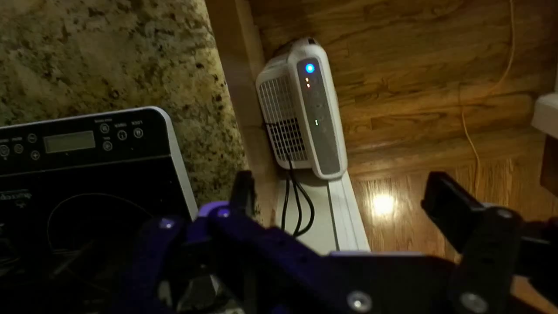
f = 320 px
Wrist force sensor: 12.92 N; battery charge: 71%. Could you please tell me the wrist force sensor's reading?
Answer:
The wrist force sensor reads 12.92 N.
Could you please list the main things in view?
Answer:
Cooktop, speckled countertop, white device, cables, wood surface, gripper
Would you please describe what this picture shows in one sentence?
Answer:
A dark robot gripper is seen above a speckled countertop with a black cooktop, beside a white vented device with a glowing blue light and a shiny wooden surface.
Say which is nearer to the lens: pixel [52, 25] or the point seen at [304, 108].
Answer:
pixel [52, 25]
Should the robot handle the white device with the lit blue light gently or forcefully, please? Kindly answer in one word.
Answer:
Gently
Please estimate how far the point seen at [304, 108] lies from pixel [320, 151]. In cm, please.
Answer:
~14.3 centimeters
